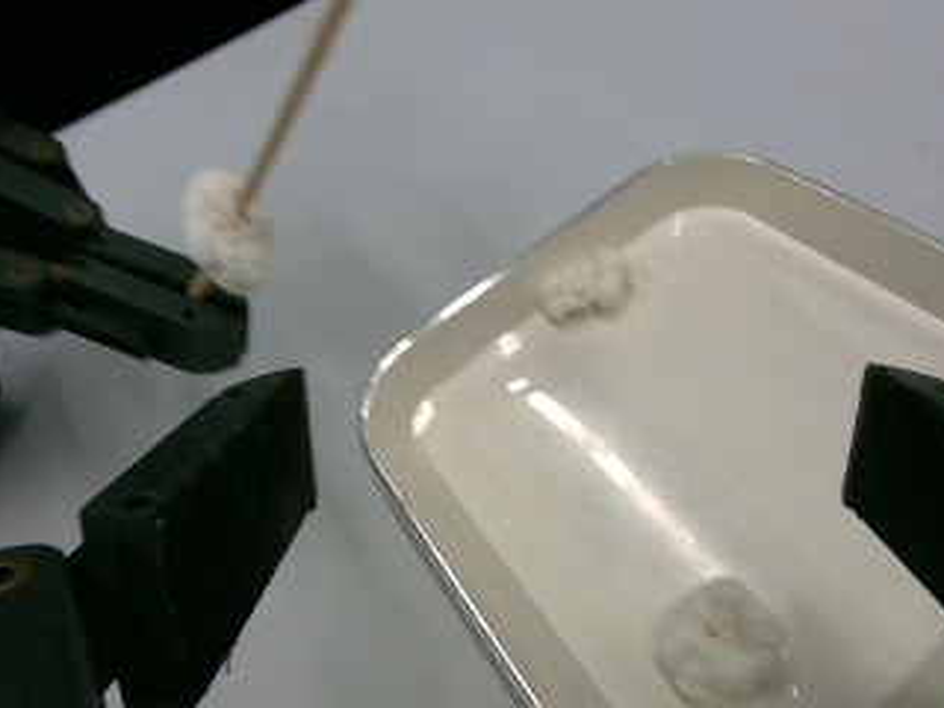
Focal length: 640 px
What is the distance between the camera and the small white cotton ball at 228,237? Answer: 12.5 centimeters
Along its longest axis, how long is the small white cotton ball at 228,237? Answer: 2.4 centimeters
Depth estimate for the shallow white tray at 612,449, please. Answer: 17.3 centimeters
